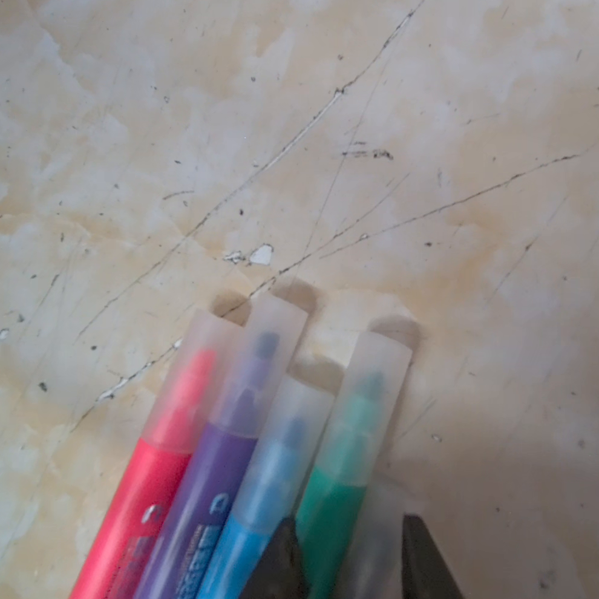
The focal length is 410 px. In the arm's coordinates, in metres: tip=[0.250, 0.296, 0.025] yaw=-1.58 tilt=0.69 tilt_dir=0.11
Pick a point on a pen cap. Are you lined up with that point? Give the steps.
Pen cap: pixel (374, 558)
Where the gripper would land if lowered vertically: (358, 533)
Gap right in the picture ≈ 0.004 m
Gap up in the picture ≈ -0.006 m
Picture right, in the arm's axes = (cos(yaw), sin(yaw)) = (cos(-1.58), sin(-1.58)) = (-0.009, -1.000)
Picture up, in the arm's axes = (-sin(yaw), cos(yaw)) = (1.000, -0.009)
Move = gap right * picture right + gap up * picture up = 0.004 * (-0.009, -1.000) + (-0.006) * (1.000, -0.009) = (-0.006, -0.004) m
New position = tip + move = (0.250, 0.296) + (-0.006, -0.004) = (0.244, 0.292) m
Length of the move = sqrt((-0.006)^2 + (-0.004)^2) = 0.007 m
Lined up (within 0.02 m)? 0.007 < 0.02, so yes
